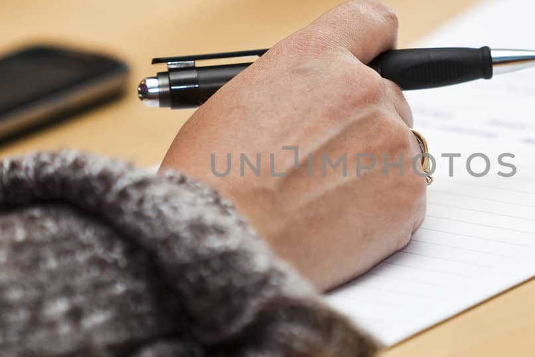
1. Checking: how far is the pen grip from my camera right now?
49.8 cm
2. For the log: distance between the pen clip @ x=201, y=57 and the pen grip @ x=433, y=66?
7.6 cm
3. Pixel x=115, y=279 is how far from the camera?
41.6 cm
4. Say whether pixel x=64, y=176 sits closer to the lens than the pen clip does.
yep
